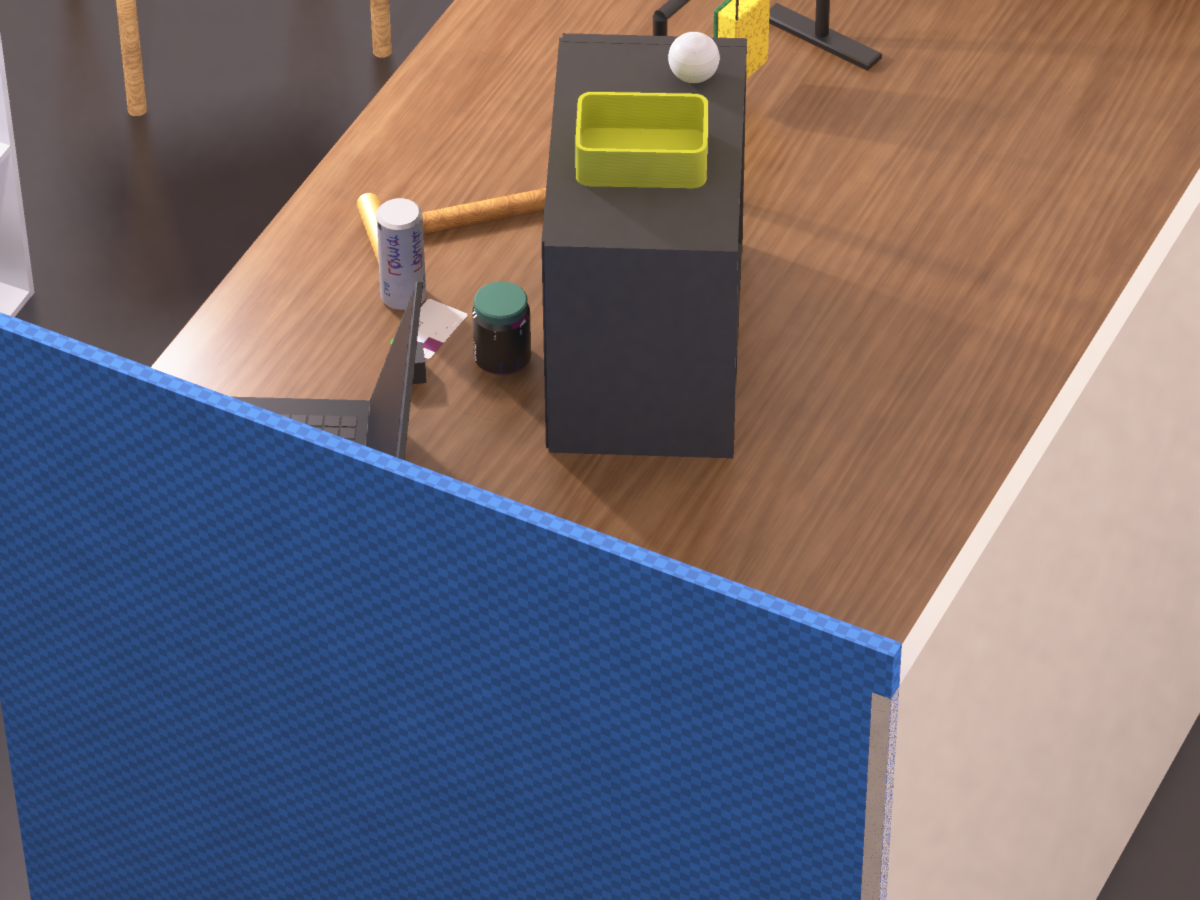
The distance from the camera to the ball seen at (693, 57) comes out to 5.01 m.
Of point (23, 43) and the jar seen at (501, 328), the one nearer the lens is the jar seen at (501, 328).
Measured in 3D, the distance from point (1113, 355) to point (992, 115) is 0.79 m.
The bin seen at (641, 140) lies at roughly 4.98 m from the camera.
